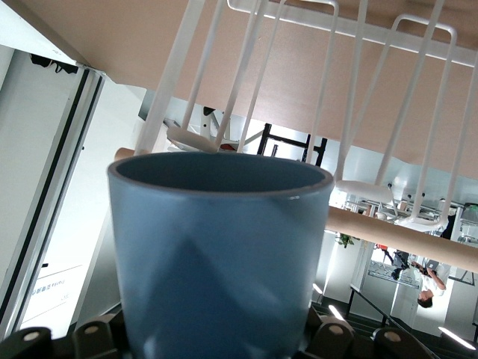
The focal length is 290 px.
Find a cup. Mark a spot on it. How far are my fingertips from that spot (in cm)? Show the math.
Where the fingertips would meet: at (223, 292), depth ~ 16.4 cm
Cup: at (216, 247), depth ~ 7.7 cm
Forward = object depth - fingertip depth = 7.7 - 16.4 = -8.7 cm
Right of the fingertips ~ 0.4 cm
Down from the fingertips ~ -4.5 cm
Straight-line distance = sqrt(forward**2 + right**2 + down**2) = sqrt((-8.7)**2 + 0.4**2 + (-4.5)**2) = 9.8 cm
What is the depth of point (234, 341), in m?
0.088
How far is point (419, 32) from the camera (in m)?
0.227
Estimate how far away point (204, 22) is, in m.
0.293
